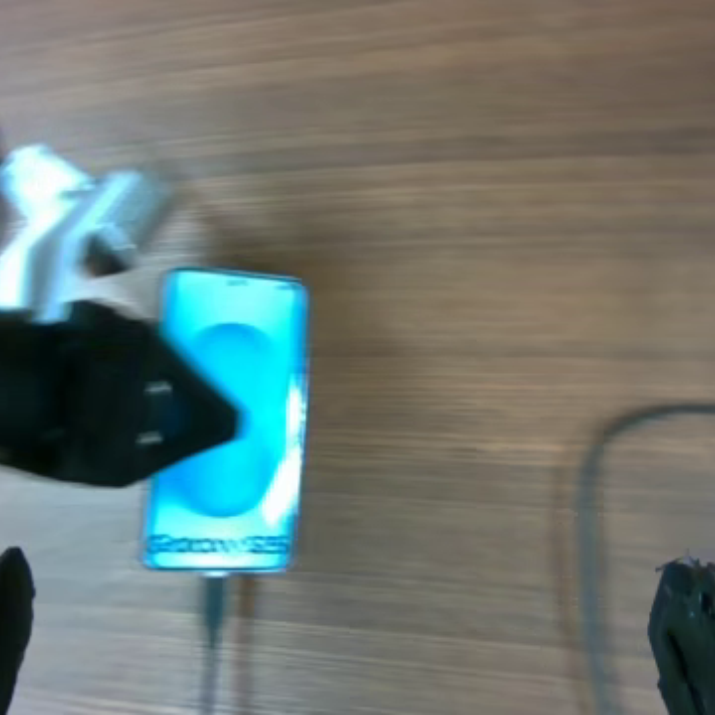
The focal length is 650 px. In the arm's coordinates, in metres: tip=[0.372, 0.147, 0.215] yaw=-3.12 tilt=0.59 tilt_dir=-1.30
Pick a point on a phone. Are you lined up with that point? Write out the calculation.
Phone: pixel (223, 497)
Going straight down, the gripper lands at: (420, 490)
Offset right in the picture ≈ -0.092 m
Offset up in the picture ≈ -0.003 m
Picture right, in the arm's axes = (cos(yaw), sin(yaw)) = (cos(-3.12), sin(-3.12)) = (-1.000, -0.022)
Picture up, in the arm's axes = (-sin(yaw), cos(yaw)) = (0.022, -1.000)
Move = offset right * picture right + offset up * picture up = -0.092 * (-1.000, -0.022) + (-0.003) * (0.022, -1.000) = (0.092, 0.005) m
Goal = tip + move = (0.372, 0.147) + (0.092, 0.005) = (0.464, 0.152) m
Distance to move = sqrt(0.092^2 + 0.005^2) = 0.092 m
Lined up (within 0.02 m)? 0.092 >= 0.02, so no
